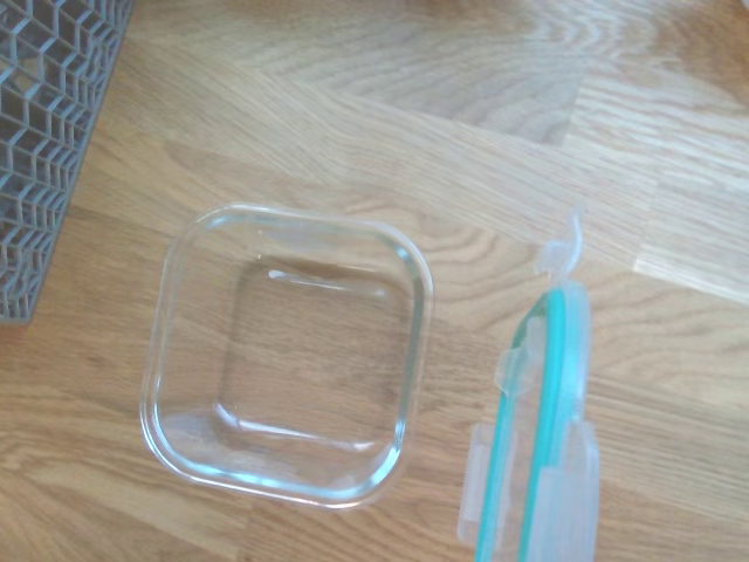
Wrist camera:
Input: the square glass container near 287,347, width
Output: 148 mm
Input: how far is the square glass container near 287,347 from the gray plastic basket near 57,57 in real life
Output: 191 mm
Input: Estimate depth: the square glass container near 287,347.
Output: 375 mm
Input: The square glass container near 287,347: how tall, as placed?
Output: 52 mm
